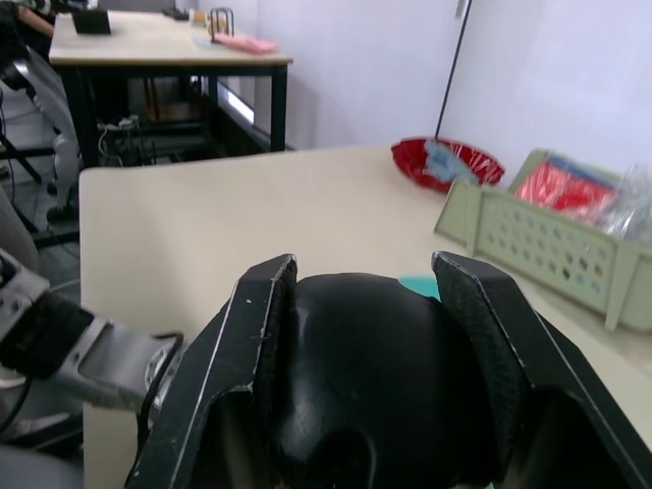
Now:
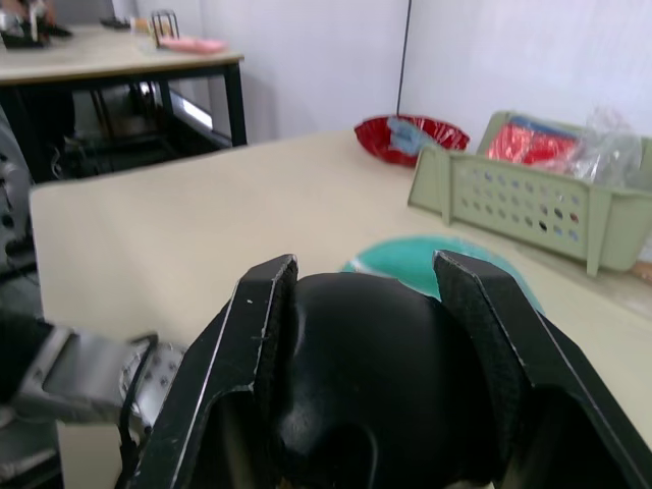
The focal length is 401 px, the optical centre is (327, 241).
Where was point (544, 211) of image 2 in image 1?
[569, 259]
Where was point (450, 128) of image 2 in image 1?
[487, 159]
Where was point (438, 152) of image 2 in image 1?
[470, 185]
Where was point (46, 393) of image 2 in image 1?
[80, 376]
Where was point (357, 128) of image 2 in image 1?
[394, 147]
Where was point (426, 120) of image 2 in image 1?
[464, 147]
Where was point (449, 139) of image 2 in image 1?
[484, 169]
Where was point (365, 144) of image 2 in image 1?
[400, 164]
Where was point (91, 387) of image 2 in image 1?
[120, 376]
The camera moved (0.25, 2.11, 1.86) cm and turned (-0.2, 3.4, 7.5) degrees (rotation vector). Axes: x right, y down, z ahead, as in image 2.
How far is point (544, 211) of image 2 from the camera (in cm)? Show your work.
Same point in image 1: (569, 259)
Lens distortion: small
With the camera's turn undone = (569, 259) rotated by (0.2, -3.4, -7.5) degrees = (538, 228)
Shift in y = 228 - 211 = 17 px
Pixels from centre = 228 - 241 = -13 px
Depth = (focal length · move down - pixels from centre · move ahead) / shift = (401 · 2.11 - (-13) · 1.86) / 17 = (846.11 - (-24.18)) / 17 = 870.29 / 17 = 51.2 cm
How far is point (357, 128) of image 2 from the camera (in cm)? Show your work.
Same point in image 1: (394, 147)
Lens distortion: small
With the camera's turn undone = (394, 147) rotated by (0.2, -3.4, -7.5) degrees = (357, 140)
Shift in y = 140 - 128 = 12 px
Pixels from centre = 140 - 241 = -101 px
Depth = (focal length · move down - pixels from centre · move ahead) / shift = (401 · 2.11 - (-101) · 1.86) / 12 = (846.11 - (-187.86)) / 12 = 1033.97 / 12 = 86.2 cm
